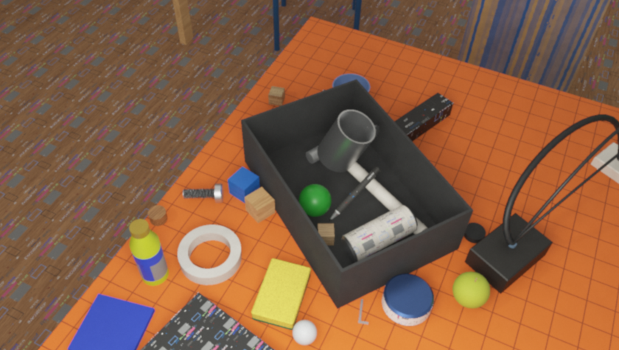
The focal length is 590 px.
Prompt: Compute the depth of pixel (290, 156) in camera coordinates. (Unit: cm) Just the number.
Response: 123.1

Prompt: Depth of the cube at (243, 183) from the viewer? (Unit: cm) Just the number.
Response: 113.0

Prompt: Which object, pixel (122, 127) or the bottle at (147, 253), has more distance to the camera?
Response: pixel (122, 127)

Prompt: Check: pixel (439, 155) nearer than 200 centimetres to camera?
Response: yes

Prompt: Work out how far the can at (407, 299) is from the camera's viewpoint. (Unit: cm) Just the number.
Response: 98.6

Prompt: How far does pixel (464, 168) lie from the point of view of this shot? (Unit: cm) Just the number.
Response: 122.3

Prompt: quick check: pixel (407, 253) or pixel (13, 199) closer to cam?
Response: pixel (407, 253)

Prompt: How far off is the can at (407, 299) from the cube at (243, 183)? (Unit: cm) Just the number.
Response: 37.6

